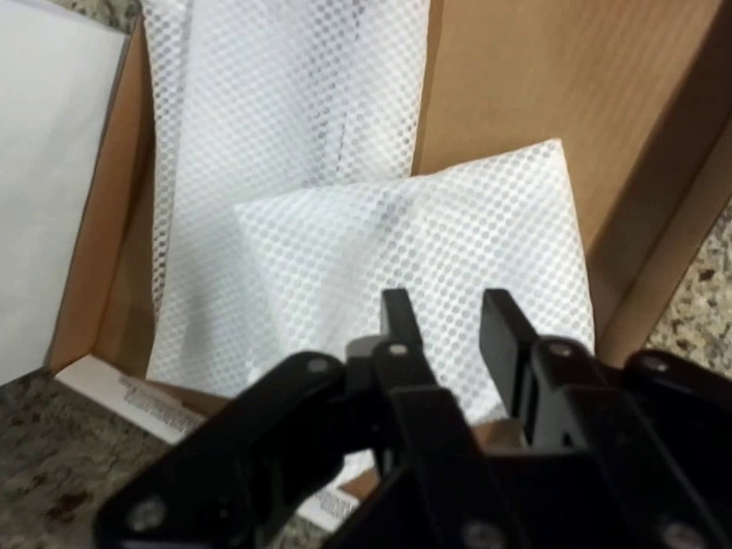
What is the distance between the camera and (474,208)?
0.30 metres

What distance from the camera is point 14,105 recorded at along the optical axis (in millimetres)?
269

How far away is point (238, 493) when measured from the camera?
87mm

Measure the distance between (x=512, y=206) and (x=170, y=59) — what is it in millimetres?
214

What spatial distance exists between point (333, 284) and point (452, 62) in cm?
14.7

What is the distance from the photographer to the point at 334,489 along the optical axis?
373 mm

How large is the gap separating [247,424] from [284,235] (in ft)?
0.71

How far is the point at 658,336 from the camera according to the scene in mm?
333

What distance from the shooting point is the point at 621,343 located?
0.34 metres

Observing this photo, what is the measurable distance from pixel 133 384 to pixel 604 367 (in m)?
0.34

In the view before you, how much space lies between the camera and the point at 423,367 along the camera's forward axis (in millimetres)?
123

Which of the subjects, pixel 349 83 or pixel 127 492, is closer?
pixel 127 492

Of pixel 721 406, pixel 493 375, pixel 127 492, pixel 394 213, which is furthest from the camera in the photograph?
pixel 394 213

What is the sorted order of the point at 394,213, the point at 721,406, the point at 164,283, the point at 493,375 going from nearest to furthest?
1. the point at 721,406
2. the point at 493,375
3. the point at 394,213
4. the point at 164,283

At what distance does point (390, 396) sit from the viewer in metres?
0.10

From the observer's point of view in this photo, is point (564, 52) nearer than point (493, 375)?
No

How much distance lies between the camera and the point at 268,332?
12.56 inches

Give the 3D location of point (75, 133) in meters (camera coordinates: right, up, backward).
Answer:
(-0.165, 0.080, -0.313)

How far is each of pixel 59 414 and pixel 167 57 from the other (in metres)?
0.28

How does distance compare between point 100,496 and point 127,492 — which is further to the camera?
point 100,496

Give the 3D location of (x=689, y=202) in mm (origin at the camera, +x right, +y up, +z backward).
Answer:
(179, 40, -315)

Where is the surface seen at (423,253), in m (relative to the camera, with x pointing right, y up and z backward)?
(0.031, 0.011, -0.302)

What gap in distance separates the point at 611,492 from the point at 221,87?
0.999 feet
